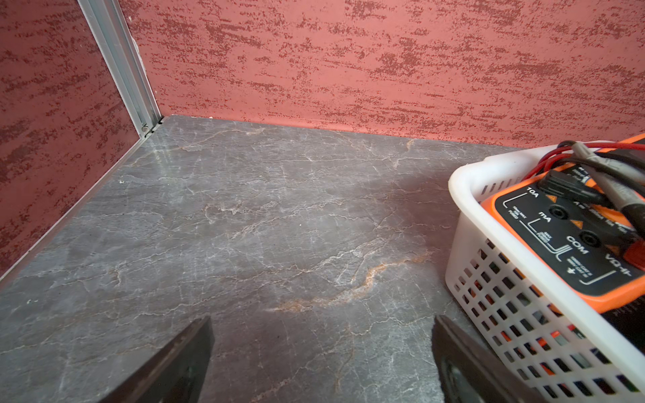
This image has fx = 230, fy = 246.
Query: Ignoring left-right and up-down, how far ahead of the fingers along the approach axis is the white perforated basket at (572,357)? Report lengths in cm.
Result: 0.8cm.
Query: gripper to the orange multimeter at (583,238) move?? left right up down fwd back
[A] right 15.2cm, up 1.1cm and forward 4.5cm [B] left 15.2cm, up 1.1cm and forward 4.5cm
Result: [A]
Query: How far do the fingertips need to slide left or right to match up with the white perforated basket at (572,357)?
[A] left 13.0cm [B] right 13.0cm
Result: [B]
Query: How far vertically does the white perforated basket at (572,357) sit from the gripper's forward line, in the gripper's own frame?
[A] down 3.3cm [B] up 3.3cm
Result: [A]
